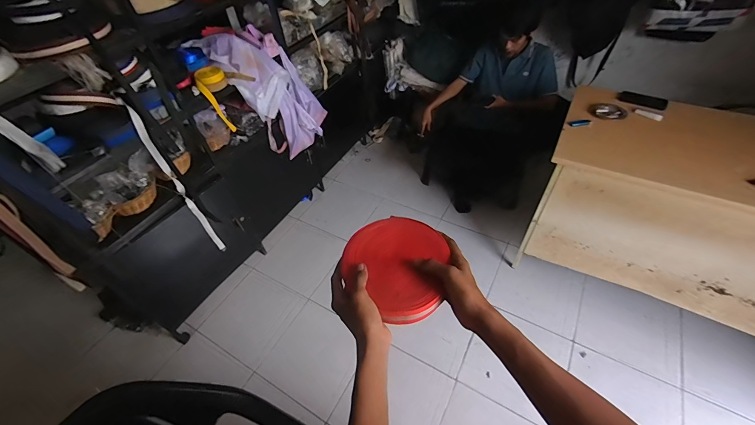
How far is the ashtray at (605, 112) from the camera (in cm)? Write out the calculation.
Edges: (588, 111), (628, 111)
Real size ≈ 16.3 cm
Size in the image = 628 − 588 = 40 px
Focal length ≈ 330 px
Distance from the camera = focal length × real size ÷ size in the image = 330 × 16.3 ÷ 40 = 134.5 cm
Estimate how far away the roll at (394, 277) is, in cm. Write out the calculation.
Edges: (339, 261), (449, 261)
Real size ≈ 17.1 cm
Size in the image = 449 − 339 = 110 px
Distance from the camera = focal length × real size ÷ size in the image = 330 × 17.1 ÷ 110 = 51.3 cm
